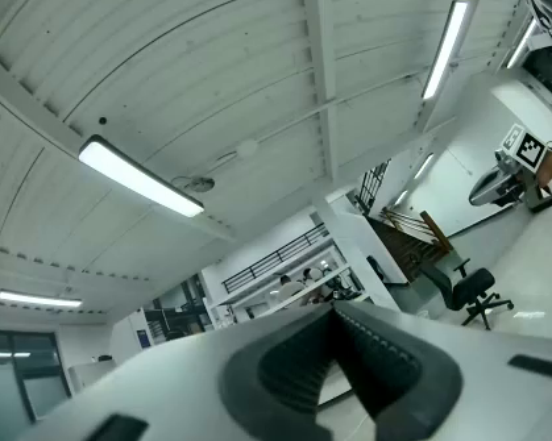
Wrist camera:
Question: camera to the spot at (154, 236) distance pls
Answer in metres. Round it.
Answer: 2.72m.

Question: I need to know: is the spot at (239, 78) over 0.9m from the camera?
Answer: Yes.

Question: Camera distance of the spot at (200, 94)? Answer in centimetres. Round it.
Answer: 143cm.

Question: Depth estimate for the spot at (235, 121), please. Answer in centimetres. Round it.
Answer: 180cm.

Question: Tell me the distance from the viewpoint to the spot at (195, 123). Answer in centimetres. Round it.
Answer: 164cm.

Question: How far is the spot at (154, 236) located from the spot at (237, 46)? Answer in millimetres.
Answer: 2489mm.

